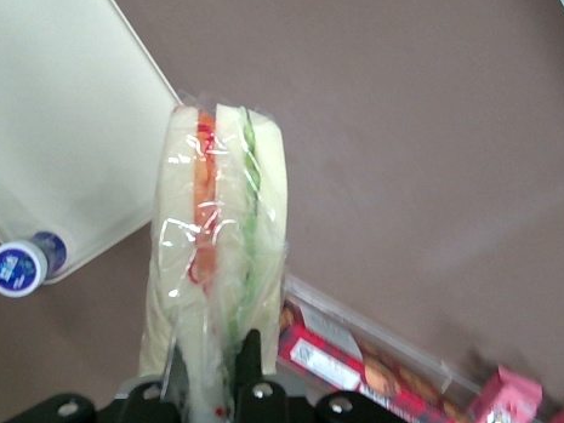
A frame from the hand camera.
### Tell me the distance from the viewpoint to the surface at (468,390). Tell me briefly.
60.1 centimetres.

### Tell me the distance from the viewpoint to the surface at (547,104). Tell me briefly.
57.6 centimetres.

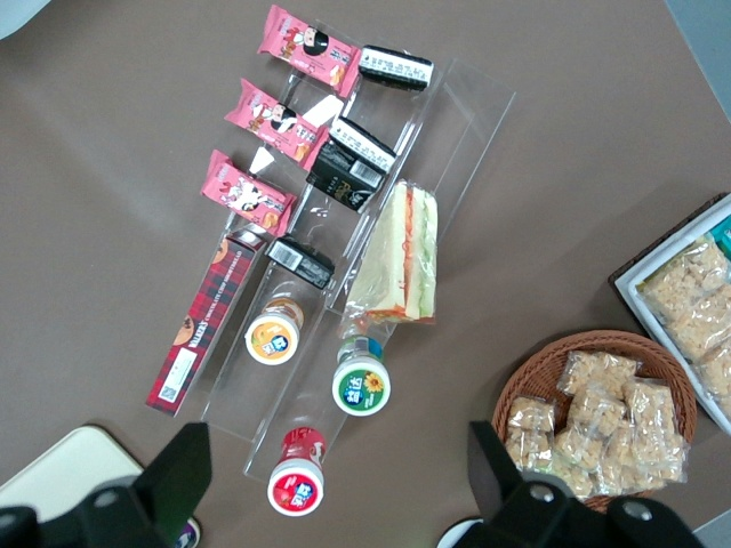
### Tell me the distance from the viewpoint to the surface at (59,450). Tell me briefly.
66.5 centimetres.

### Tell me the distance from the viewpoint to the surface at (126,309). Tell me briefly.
62.7 centimetres.

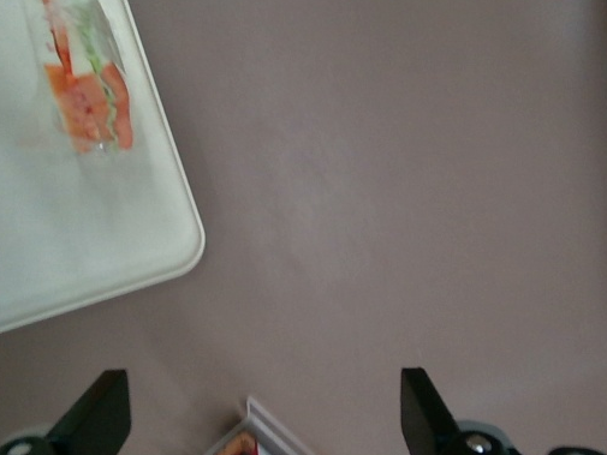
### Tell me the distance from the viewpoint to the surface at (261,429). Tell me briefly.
45.5 centimetres.

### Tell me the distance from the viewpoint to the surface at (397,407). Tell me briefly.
48.4 centimetres.

